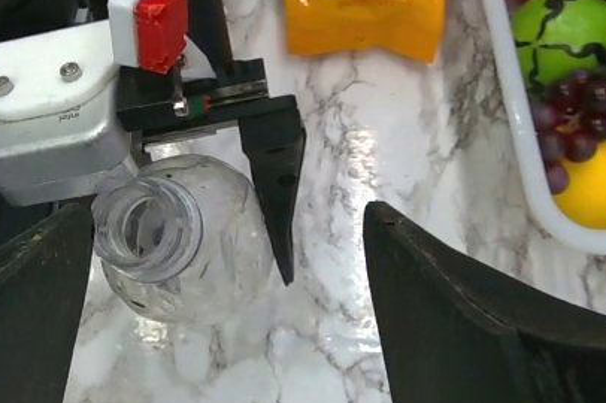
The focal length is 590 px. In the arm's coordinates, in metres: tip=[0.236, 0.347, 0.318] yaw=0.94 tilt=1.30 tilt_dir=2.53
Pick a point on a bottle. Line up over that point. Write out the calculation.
Bottle: at (181, 241)
Going straight down, the gripper lands at: (248, 280)
Offset right in the picture ≈ -0.019 m
Offset up in the picture ≈ 0.006 m
Picture right, in the arm's axes = (cos(yaw), sin(yaw)) = (cos(0.94), sin(0.94)) = (0.590, 0.808)
Picture up, in the arm's axes = (-sin(yaw), cos(yaw)) = (-0.808, 0.590)
Move = offset right × picture right + offset up × picture up = -0.019 × (0.590, 0.808) + 0.006 × (-0.808, 0.590) = (-0.016, -0.012) m
New position = tip + move = (0.236, 0.347) + (-0.016, -0.012) = (0.220, 0.335) m
Length of the move = √((-0.016)² + (-0.012)²) = 0.02000 m
Lined up to begin with (within 0.02 m)? 0.02000 ≥ 0.02, so no
